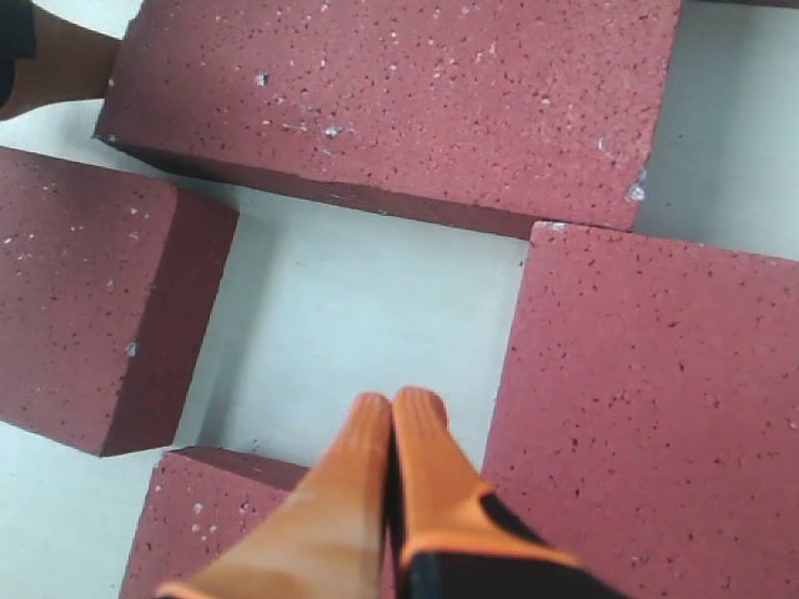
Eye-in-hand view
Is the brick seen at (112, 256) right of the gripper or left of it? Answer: left
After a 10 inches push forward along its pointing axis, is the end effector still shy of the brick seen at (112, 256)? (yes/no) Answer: no
